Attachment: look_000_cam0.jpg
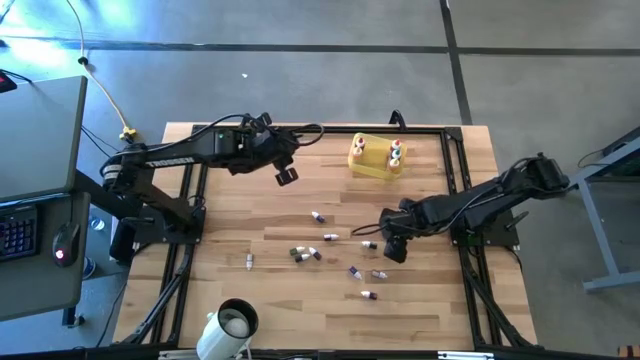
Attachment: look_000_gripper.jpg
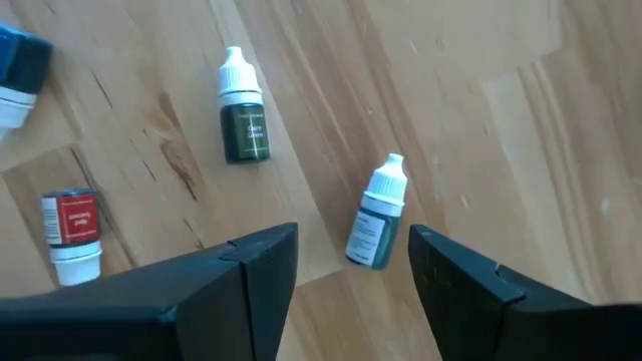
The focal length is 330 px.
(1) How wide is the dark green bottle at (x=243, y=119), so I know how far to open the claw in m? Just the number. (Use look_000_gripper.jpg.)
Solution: 0.019
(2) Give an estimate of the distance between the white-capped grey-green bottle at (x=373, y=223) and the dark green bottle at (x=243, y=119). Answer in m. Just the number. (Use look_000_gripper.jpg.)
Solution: 0.067
